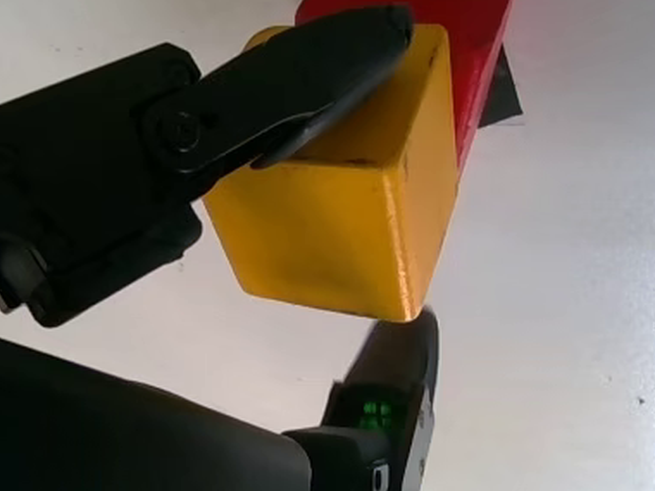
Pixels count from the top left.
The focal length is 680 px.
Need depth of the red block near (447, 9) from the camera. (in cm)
About 16.4 cm
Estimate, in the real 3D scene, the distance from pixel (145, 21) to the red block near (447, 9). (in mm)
About 122 mm
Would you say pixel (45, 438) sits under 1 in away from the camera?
No
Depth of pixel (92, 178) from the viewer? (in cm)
About 8.4 cm
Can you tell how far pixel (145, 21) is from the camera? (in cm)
About 24.0 cm
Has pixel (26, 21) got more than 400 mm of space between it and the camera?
No
